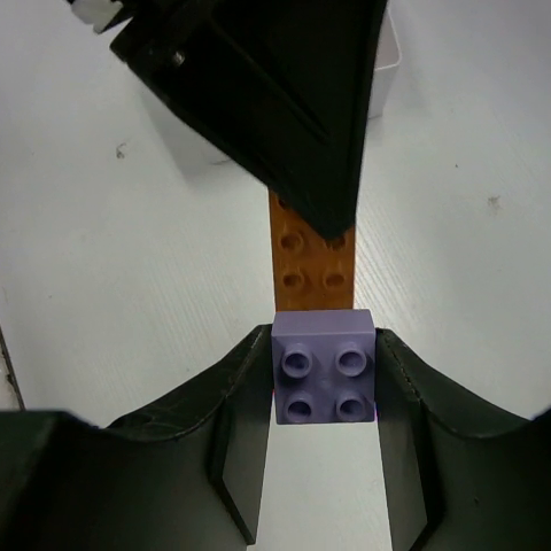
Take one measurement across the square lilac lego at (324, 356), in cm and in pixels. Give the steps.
Physical size ≈ 3.4 cm
Endpoints: (322, 310), (327, 422)
Size in the image = sqrt((327 - 322)^2 + (422 - 310)^2) = 112 px
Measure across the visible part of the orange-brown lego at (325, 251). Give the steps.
Physical size ≈ 3.1 cm
Endpoints: (272, 251), (355, 251)
Size in the image = 355 - 272 = 83 px
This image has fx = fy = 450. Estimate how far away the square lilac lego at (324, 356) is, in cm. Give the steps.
Distance = focal length * physical size / size in the image = 450 * 3.4 / 112 = 13.7 cm
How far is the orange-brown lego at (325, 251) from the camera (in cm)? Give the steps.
Distance = focal length * physical size / size in the image = 450 * 3.1 / 83 = 16.8 cm
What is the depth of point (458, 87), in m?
0.48
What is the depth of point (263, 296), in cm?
38.4
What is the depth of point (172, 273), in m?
0.39
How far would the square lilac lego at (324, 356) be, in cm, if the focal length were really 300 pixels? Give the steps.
Distance = focal length * physical size / size in the image = 300 * 3.4 / 112 = 9.1 cm
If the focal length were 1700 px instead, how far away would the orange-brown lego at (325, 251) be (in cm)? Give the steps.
Distance = focal length * physical size / size in the image = 1700 * 3.1 / 83 = 63.5 cm
